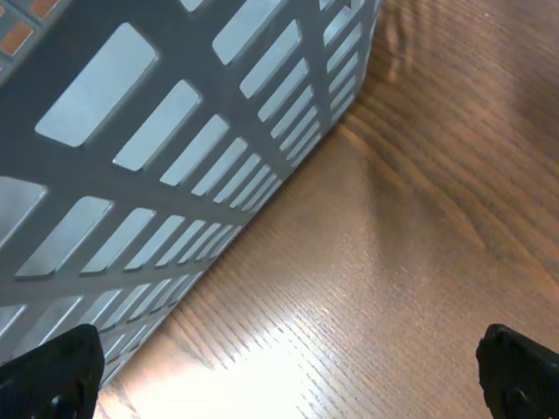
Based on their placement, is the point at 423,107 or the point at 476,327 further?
the point at 423,107

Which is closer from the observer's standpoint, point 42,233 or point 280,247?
point 42,233

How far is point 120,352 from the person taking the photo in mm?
225

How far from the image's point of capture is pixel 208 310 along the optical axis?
0.279m

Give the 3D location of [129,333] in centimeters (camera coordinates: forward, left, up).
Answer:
(20.9, 8.0, -6.6)

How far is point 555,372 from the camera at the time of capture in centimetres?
6.6

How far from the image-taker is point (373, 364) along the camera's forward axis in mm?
250

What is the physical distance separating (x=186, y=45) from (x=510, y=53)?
0.863ft

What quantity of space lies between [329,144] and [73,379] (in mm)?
225

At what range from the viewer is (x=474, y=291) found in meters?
0.245

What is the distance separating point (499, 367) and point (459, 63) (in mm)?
244

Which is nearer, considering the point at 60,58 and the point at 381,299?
the point at 60,58

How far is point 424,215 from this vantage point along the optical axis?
0.847 ft

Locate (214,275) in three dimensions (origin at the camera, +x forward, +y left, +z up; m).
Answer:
(0.282, 0.047, -0.048)

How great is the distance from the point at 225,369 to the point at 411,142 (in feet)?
0.666

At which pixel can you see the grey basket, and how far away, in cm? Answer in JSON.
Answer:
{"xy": [141, 174], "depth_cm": 10.2}

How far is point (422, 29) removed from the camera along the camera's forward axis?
10.97 inches

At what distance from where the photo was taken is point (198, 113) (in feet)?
0.338
